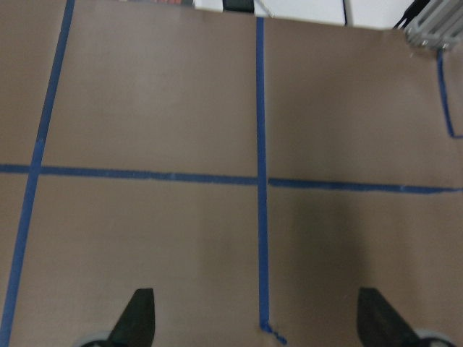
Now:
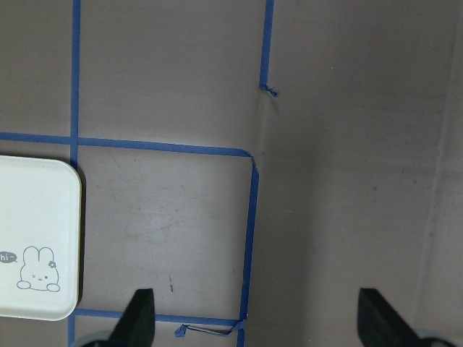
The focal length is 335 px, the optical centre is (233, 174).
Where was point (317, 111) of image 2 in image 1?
[334, 308]
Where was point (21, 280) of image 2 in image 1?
out of view
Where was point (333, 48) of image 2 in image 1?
[344, 230]
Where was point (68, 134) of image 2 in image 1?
out of view
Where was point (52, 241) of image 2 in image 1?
out of view
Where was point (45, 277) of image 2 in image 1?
out of view
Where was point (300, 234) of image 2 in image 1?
out of view
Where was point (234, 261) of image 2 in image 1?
out of view
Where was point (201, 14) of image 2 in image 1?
[188, 195]
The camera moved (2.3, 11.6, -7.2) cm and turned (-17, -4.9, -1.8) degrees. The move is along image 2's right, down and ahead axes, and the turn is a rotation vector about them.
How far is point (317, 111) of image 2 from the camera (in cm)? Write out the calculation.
Match in image 1: (334, 308)
Lens distortion: small
Corrected for the turn = (334, 308) rotated by (17, 4.9, 1.8) degrees = (355, 208)
Parallax in y = 208 - 111 = 97 px
Pixels from centre = 208 - 174 = 34 px
Depth = (focal length × move down - pixels from centre × move ahead) / parallax = (335 × 11.6 - 34 × (-7.2)) / 97 = (3886 - (-244.8)) / 97 = 4130.8 / 97 = 42.6 cm
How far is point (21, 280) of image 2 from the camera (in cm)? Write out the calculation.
Match in image 1: out of view, so can't triangulate
Depth by eye ≈ 46.1 cm
